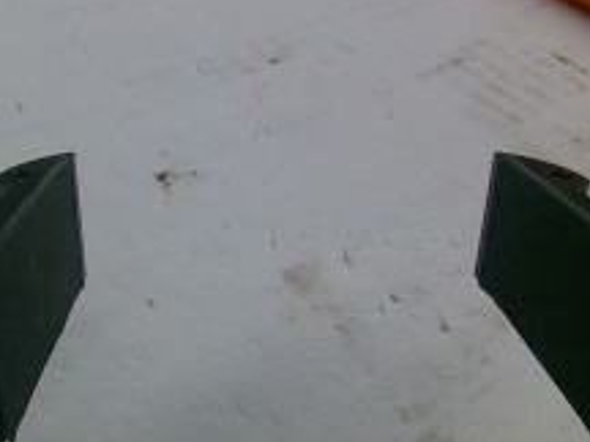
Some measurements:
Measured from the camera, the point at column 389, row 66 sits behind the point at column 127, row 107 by 4.1 centimetres.
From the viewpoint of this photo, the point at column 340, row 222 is 17.8 centimetres away.
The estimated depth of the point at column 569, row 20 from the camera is 28.5 centimetres.
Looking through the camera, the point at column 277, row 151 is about 19.3 centimetres away.
